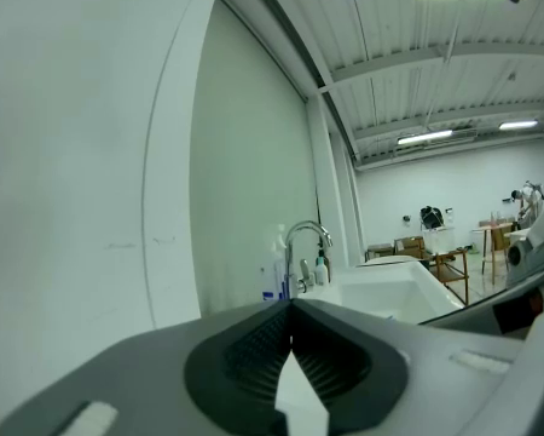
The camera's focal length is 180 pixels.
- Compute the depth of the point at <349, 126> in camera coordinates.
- 296.7 centimeters
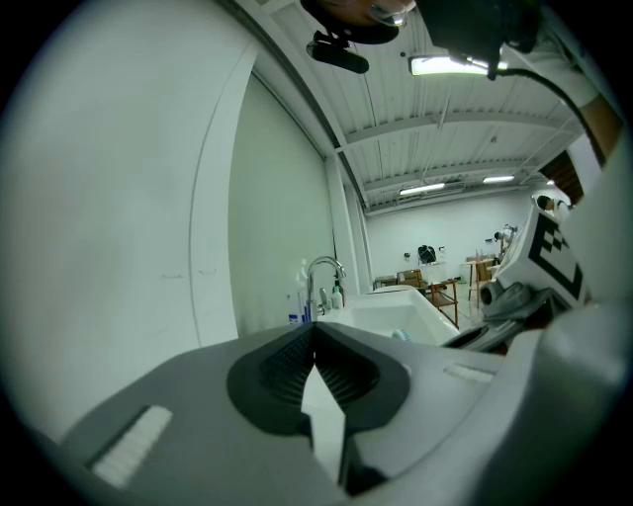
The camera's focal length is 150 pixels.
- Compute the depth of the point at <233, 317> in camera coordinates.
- 31.3 centimeters
